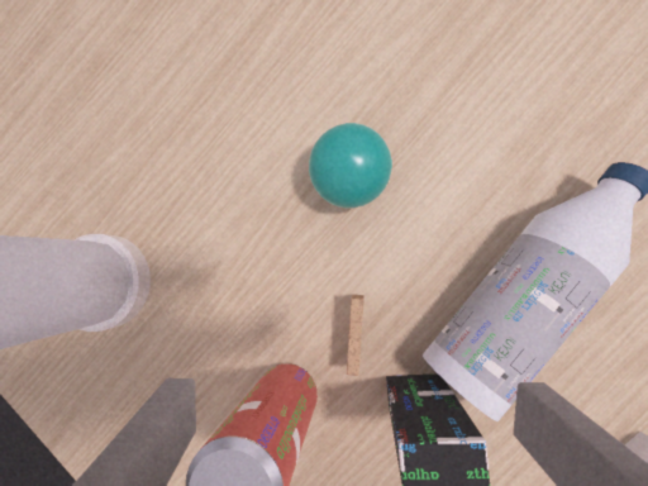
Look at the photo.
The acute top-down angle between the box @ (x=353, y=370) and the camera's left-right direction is 86 degrees.
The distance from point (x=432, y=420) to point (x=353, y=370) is 72 mm.
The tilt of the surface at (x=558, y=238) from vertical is 50 degrees.
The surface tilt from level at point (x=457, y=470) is 0 degrees.
